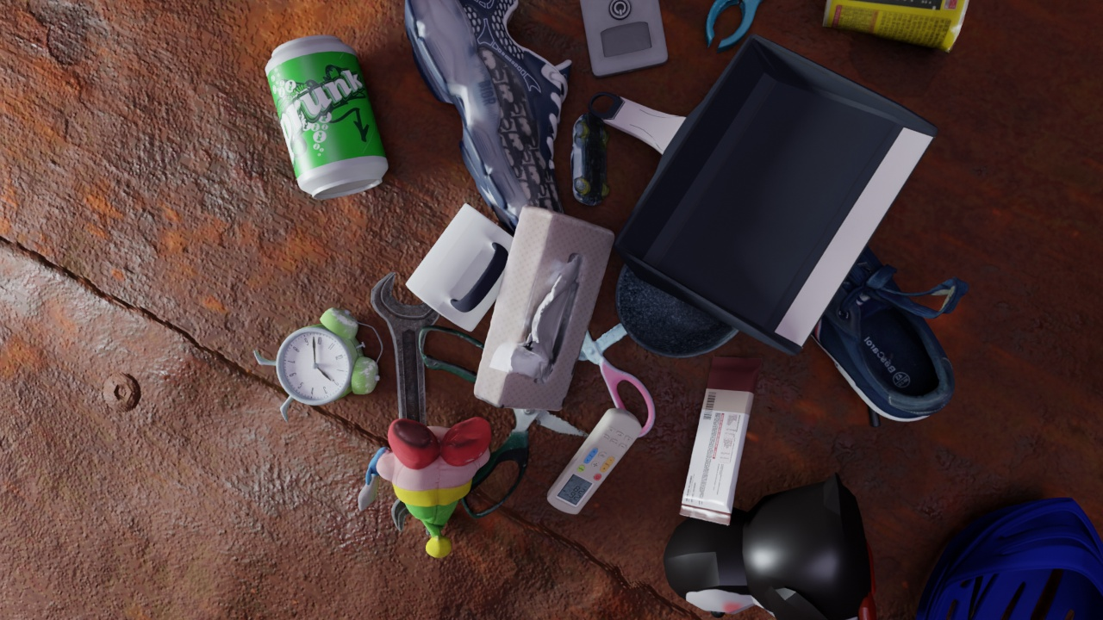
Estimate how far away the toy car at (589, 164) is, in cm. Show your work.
Edge pixels: (588, 112), (590, 206)
Actual span across the line of sight ≈ 9.1 cm
Span in pixels = sqrt((590 - 588)^2 + (206 - 112)^2) = 94 px
Focal length ≈ 790 px
Depth = focal length * actual span / span in pixels = 790 * 9.1 / 94 = 76.5 cm
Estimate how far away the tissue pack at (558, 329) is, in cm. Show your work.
Edge pixels: (570, 216), (514, 409)
Actual span across the line of sight ≈ 18.1 cm
Span in pixels = sqrt((570 - 514)^2 + (409 - 216)^2) = 201 px
Depth = focal length * actual span / span in pixels = 790 * 18.1 / 201 = 71.1 cm
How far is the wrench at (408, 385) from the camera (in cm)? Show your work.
Edge pixels: (377, 283), (402, 531)
Actual span across the line of sight ≈ 25.4 cm
Span in pixels = sqrt((402 - 377)^2 + (531 - 283)^2) = 249 px
Depth = focal length * actual span / span in pixels = 790 * 25.4 / 249 = 80.6 cm
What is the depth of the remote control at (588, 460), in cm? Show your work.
Edge pixels: (630, 413), (555, 508)
Actual span across the line of sight ≈ 12.0 cm
Span in pixels = sqrt((630 - 555)^2 + (508 - 413)^2) = 121 px
Depth = focal length * actual span / span in pixels = 790 * 12.0 / 121 = 78.3 cm
